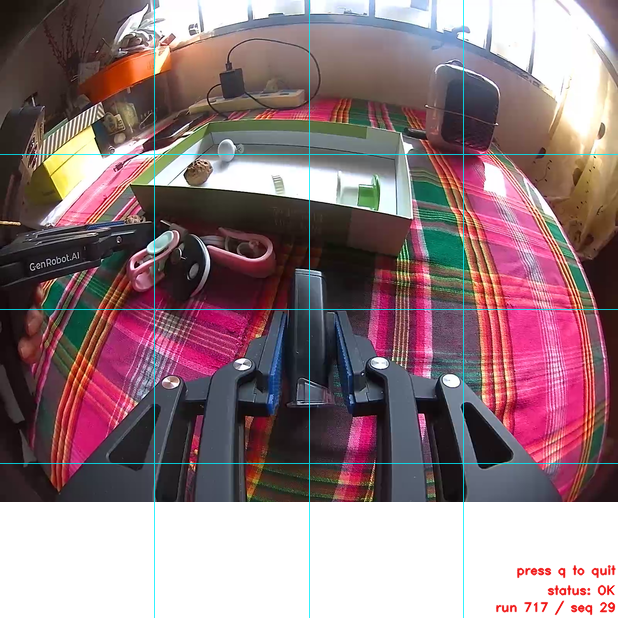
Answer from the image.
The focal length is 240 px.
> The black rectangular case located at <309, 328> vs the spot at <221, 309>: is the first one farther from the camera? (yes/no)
No
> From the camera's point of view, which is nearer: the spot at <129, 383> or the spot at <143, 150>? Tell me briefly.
the spot at <129, 383>
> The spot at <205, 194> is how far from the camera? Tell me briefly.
The spot at <205, 194> sits about 15.7 cm away.
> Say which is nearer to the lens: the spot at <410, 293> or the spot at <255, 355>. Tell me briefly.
The spot at <255, 355> is nearer the lens.
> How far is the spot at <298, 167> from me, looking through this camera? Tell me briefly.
About 23.0 cm from the camera.
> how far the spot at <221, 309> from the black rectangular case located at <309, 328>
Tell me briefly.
Approximately 6.4 cm.
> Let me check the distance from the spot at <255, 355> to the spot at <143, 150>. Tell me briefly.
Around 43.1 cm.
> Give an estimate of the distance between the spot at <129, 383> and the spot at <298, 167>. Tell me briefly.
It's about 23.6 cm.
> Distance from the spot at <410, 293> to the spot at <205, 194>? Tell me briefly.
Looks like 15.6 cm.
